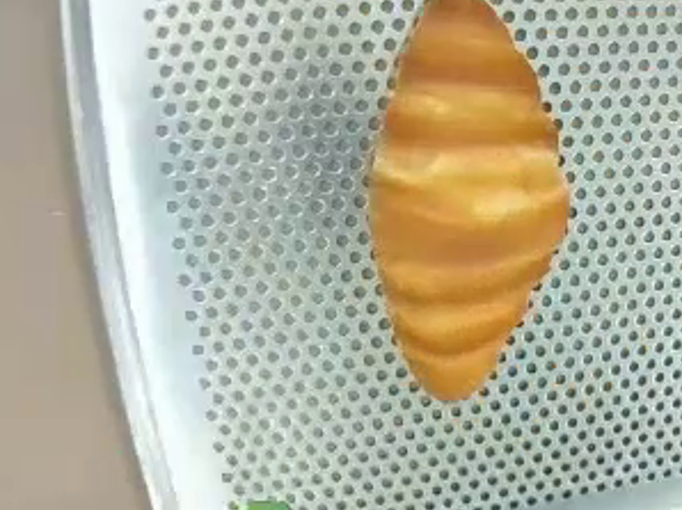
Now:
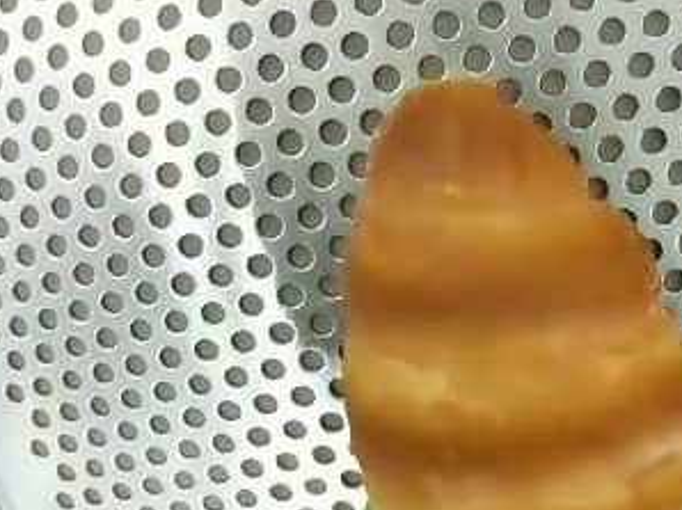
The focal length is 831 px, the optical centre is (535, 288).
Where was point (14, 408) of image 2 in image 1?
[159, 140]
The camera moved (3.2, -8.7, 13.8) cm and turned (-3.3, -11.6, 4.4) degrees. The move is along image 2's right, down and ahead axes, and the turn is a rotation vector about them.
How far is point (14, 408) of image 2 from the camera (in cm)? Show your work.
Match in image 1: (159, 140)
Lens distortion: too large to triangulate
Estimated depth ~ 15.5 cm
